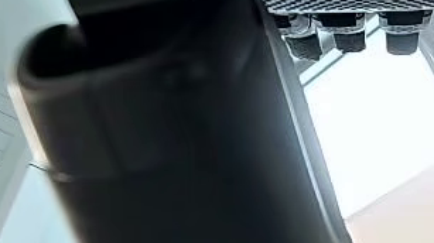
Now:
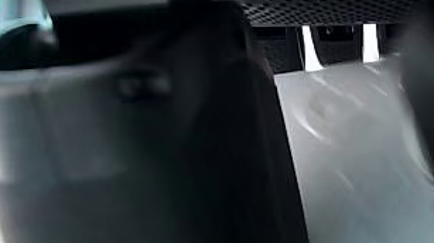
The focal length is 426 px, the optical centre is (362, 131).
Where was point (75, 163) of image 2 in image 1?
moved
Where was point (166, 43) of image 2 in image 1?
on the gripper
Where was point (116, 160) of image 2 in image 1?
moved
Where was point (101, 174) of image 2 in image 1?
moved
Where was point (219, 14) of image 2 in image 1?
on the gripper
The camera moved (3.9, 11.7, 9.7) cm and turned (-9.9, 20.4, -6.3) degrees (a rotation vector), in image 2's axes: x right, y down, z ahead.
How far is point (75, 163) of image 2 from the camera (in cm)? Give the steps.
In image 1: it moved, so can't triangulate
Depth ~ 4.7 cm
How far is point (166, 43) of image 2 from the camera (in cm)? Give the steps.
In image 1: it moves with the camera, so can't triangulate
Depth ~ 4.8 cm
